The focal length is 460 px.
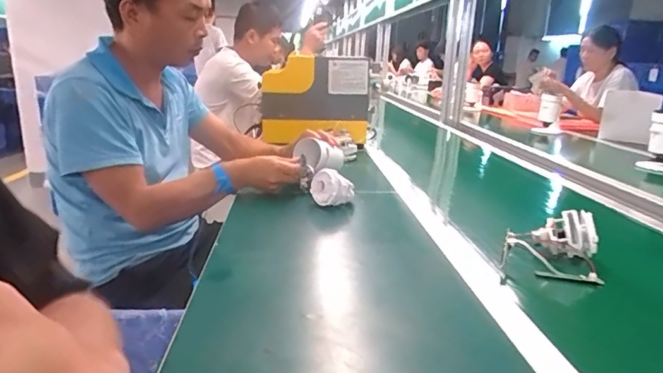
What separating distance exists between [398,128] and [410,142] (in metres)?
0.116

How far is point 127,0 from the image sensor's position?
87.6 cm

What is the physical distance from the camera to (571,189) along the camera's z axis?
1.071 metres

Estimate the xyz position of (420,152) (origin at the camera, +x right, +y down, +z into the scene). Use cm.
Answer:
(42.9, -16.2, 223.0)

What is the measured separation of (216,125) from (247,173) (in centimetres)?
32.6

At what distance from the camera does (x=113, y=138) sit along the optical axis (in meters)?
0.872

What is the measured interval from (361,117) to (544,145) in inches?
39.66

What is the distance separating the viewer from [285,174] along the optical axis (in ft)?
3.019

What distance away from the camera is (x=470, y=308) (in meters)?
0.542

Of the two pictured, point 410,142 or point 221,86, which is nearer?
point 221,86

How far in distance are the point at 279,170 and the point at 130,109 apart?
1.048ft

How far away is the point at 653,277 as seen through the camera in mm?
750

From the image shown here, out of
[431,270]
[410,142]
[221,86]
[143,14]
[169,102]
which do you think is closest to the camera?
[431,270]

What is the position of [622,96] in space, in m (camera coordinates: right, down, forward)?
(0.971, -0.300, 1.551)

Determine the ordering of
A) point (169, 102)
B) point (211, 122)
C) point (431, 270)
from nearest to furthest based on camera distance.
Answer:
point (431, 270) < point (169, 102) < point (211, 122)

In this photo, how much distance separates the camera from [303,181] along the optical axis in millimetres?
987

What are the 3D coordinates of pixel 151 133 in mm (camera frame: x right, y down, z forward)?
(-373, -110, 965)

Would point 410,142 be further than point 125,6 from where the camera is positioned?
Yes

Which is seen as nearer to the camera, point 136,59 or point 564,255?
point 564,255

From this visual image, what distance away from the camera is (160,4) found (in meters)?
0.860

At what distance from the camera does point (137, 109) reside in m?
0.941

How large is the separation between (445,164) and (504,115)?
70.4 centimetres

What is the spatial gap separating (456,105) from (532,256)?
2155 mm
